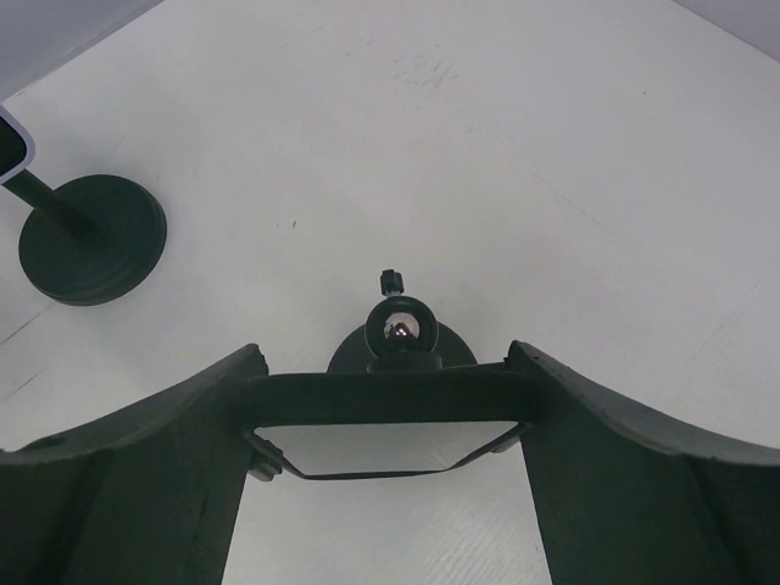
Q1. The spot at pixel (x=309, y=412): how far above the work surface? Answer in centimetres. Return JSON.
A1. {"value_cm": 23}

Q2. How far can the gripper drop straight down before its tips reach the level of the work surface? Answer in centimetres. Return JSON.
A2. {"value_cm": 19}

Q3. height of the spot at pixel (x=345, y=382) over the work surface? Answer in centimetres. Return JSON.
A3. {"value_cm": 23}

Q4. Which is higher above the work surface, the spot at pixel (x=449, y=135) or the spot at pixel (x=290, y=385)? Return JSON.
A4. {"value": "spot at pixel (x=290, y=385)"}

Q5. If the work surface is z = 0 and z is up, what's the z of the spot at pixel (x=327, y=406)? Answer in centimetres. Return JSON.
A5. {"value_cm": 23}

